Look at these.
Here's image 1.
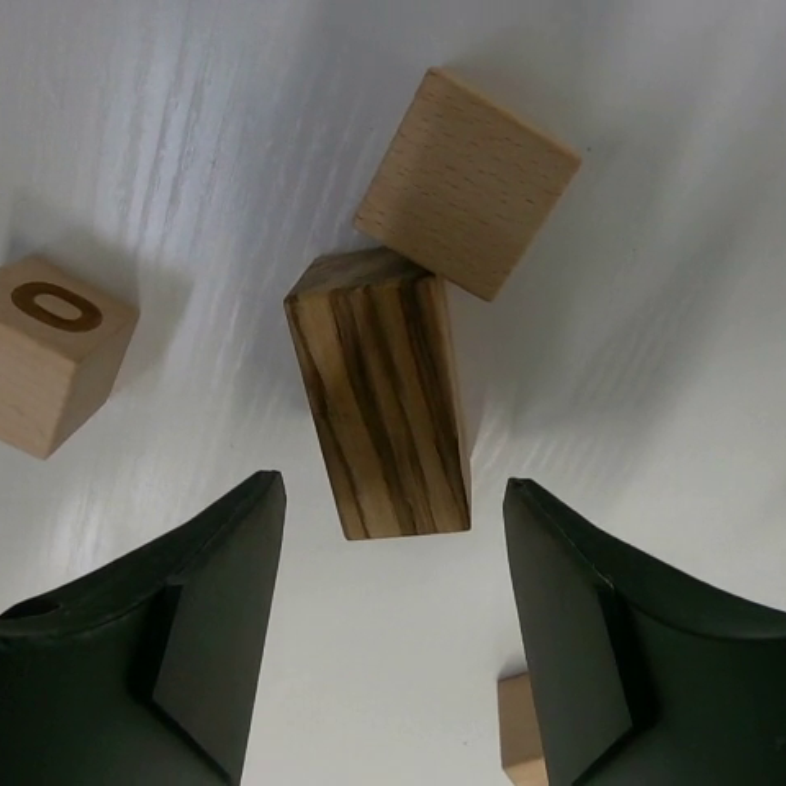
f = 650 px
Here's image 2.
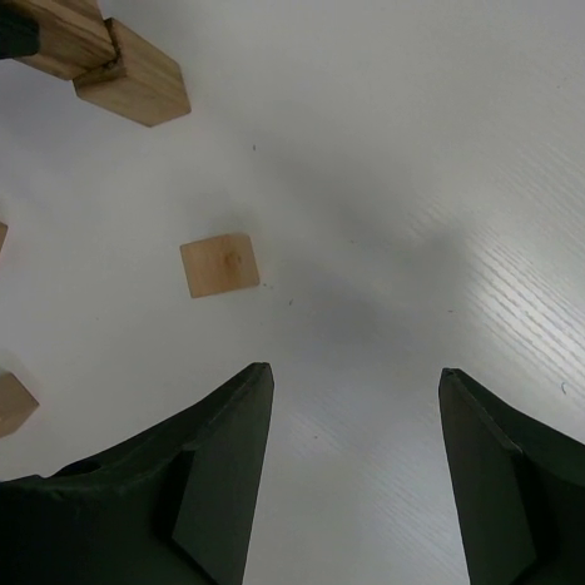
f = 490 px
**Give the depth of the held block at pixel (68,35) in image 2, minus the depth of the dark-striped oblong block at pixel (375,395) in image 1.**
7.2 cm

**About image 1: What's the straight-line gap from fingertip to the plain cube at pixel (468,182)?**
7.2 cm

